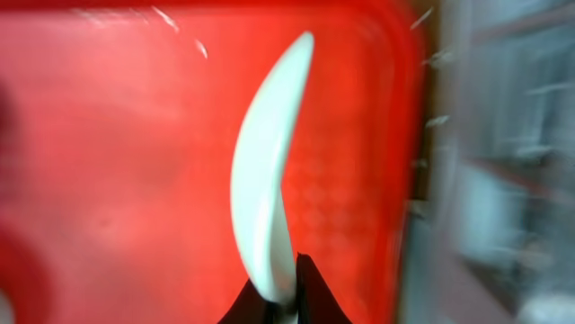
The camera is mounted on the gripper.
**Out of the spot at <36, 295> and the spot at <221, 183>, which one is the farther away? Return JSON.**
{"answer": "spot at <36, 295>"}

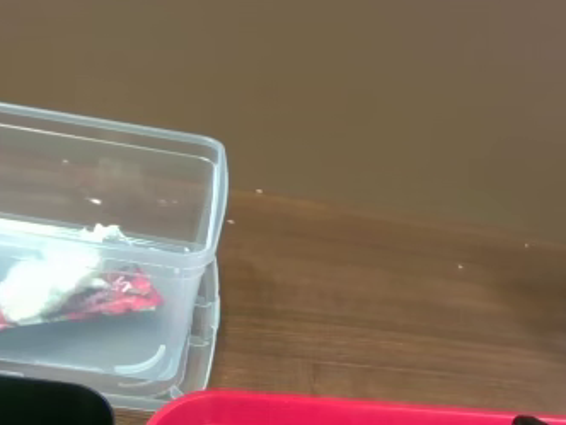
**Out of the spot at <115, 64> and the spot at <38, 123>, which one is the farther away? Return JSON.**
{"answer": "spot at <115, 64>"}

